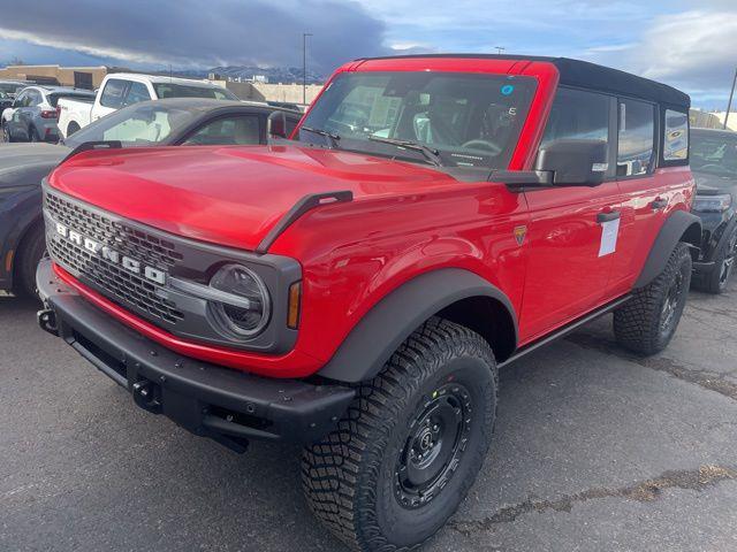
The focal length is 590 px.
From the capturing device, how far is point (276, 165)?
2508mm

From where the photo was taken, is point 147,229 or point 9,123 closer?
point 147,229

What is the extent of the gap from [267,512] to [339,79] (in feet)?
8.38

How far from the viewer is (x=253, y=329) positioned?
1.86 m

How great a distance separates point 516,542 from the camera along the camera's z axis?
246cm

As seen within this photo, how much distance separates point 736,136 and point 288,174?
7.99 m

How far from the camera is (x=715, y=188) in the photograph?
6668 millimetres

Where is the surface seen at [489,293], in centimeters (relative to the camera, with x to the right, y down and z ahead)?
(49, 7, 240)

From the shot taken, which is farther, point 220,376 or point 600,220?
point 600,220

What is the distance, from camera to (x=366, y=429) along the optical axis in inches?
79.4

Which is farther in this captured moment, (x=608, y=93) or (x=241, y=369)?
(x=608, y=93)

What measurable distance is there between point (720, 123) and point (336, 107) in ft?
130

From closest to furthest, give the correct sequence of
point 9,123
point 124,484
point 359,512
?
point 359,512, point 124,484, point 9,123

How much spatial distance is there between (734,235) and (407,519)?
5.88 m

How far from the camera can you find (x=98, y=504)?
247 centimetres

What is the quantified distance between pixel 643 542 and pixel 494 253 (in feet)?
4.53

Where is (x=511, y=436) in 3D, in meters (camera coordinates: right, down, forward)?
(0.79, 0.89, 3.28)

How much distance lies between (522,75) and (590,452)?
2014 mm

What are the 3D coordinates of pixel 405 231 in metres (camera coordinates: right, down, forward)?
(0.13, -0.16, 2.08)

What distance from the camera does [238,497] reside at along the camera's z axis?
2588 mm

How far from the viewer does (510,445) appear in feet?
10.5

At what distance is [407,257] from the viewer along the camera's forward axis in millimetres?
2086

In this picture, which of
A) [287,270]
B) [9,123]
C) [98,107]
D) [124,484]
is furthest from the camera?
[9,123]
